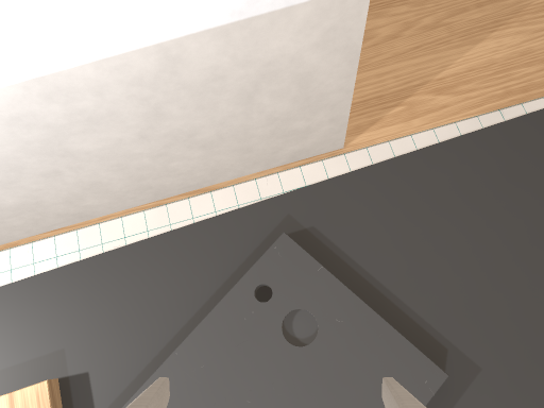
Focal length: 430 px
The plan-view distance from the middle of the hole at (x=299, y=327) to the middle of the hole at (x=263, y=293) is 0.033 metres.
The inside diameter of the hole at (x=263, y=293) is 0.012 metres.
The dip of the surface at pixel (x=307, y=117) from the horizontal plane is 90°.
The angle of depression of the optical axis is 71°.
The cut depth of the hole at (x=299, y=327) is 0.003 metres.
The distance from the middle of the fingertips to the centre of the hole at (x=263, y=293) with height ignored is 0.050 metres.
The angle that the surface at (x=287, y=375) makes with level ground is 0°.
